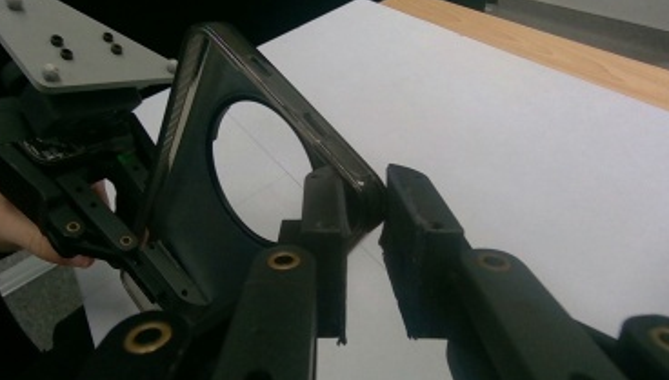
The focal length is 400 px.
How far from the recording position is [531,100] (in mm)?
395

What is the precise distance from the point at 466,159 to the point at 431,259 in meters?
0.302

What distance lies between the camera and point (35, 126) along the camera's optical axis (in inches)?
6.68

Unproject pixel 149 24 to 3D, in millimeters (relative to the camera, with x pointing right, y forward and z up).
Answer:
(-409, 852, 367)

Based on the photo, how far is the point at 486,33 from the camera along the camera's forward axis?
0.533m

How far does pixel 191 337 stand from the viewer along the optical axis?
0.191 ft

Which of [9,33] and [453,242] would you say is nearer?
[453,242]

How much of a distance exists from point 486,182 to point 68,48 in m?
0.302

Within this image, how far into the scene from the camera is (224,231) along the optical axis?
0.161m

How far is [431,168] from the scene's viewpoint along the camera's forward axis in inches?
14.07

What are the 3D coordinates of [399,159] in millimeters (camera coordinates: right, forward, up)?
(60, 371, 29)

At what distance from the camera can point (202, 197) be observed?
159mm

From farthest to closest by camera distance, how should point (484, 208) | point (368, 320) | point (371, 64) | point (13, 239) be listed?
point (371, 64), point (484, 208), point (368, 320), point (13, 239)

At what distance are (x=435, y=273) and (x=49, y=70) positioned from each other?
156 mm

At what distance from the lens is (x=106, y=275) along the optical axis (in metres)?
0.333

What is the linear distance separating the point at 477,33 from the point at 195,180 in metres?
0.501

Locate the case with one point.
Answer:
(215, 171)

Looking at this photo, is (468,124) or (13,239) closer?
(13,239)
